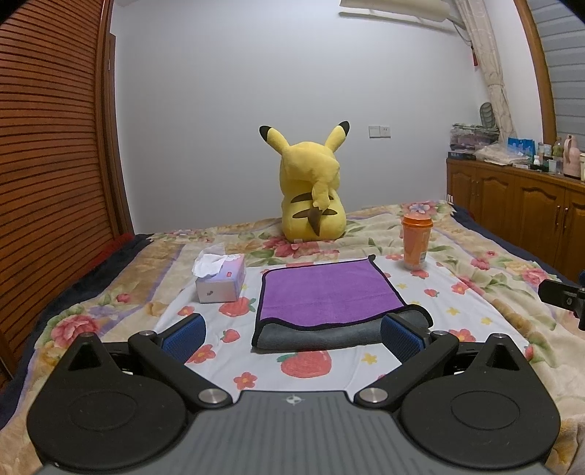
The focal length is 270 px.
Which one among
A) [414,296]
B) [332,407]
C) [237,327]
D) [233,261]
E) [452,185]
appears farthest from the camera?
[452,185]

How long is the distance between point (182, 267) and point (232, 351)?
0.480 meters

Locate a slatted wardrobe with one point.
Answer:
(48, 164)

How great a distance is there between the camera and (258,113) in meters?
1.709

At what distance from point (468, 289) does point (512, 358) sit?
565 millimetres

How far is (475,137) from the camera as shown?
1515mm

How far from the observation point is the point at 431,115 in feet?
5.711

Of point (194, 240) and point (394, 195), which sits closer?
point (194, 240)

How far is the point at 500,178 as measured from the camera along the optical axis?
4.206ft

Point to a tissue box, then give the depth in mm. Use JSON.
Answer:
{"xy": [219, 279], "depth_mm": 566}

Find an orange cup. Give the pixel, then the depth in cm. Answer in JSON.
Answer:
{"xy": [416, 240], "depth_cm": 62.7}

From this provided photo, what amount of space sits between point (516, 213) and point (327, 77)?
1.547m

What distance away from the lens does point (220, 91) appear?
162.6 centimetres

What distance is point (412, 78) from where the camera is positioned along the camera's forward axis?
1.639m

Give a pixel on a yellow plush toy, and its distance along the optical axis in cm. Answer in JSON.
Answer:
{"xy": [311, 193], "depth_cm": 90.6}

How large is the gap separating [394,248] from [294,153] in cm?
45.6

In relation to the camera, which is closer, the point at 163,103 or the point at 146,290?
the point at 146,290

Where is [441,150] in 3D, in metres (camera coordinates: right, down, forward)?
(1.162, -0.819, 1.847)

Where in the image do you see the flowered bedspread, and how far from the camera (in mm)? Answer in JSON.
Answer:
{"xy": [501, 284], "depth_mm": 534}

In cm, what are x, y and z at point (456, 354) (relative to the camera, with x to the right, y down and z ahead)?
(5.9, 3.8, 8.3)

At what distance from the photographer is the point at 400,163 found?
1.893m

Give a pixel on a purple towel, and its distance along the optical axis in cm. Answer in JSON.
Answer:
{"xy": [327, 292], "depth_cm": 58.9}

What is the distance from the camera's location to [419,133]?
1803 mm
